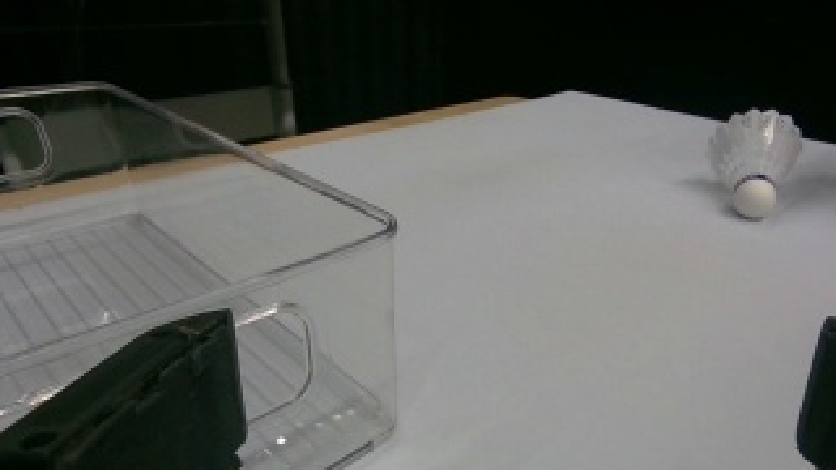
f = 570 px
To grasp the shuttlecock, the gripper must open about 0.057 metres.
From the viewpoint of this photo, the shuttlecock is 0.392 metres away.
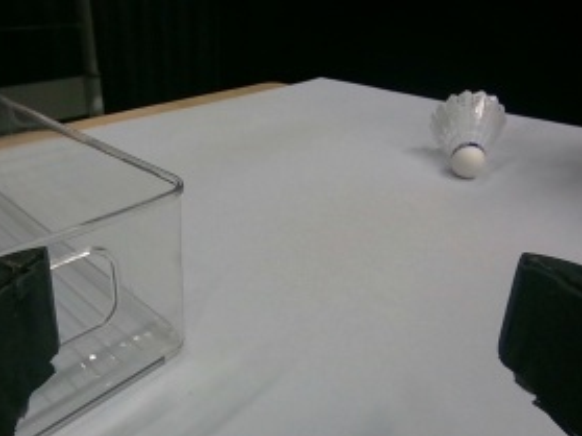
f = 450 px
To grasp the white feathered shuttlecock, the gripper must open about 0.058 metres.
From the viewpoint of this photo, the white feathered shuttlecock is 0.392 metres away.
